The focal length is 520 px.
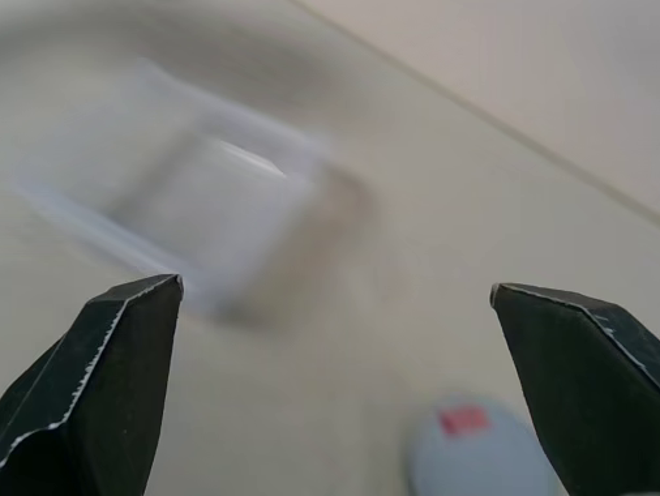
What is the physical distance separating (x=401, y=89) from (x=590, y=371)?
0.936 feet

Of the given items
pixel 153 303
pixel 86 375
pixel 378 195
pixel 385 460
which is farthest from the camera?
pixel 378 195

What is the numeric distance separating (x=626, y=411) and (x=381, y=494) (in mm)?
141

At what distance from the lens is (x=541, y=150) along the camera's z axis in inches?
12.01

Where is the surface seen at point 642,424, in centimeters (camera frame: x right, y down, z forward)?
(3.9, 2.2, 6.7)

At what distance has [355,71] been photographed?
13.58 inches

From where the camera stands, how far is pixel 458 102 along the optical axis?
334 millimetres

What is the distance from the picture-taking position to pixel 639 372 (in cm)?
6.8

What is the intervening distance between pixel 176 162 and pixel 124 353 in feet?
0.76

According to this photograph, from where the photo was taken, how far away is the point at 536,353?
90mm

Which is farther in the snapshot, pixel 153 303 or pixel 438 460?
pixel 438 460

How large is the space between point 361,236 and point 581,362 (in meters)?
0.19

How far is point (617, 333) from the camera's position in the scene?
0.07m

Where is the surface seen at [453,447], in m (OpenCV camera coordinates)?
(0.047, 0.077, 0.201)

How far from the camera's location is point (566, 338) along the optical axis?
8.1cm

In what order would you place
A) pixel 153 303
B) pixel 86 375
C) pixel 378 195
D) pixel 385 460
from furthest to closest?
1. pixel 378 195
2. pixel 385 460
3. pixel 153 303
4. pixel 86 375

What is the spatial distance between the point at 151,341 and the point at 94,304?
0.01 meters

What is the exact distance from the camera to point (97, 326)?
0.07 metres

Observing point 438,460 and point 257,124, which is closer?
point 438,460

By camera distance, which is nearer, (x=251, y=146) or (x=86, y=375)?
(x=86, y=375)

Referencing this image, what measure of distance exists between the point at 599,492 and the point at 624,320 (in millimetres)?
24

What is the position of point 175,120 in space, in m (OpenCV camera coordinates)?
(-0.094, -0.078, 0.307)

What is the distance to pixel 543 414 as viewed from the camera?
0.09 m
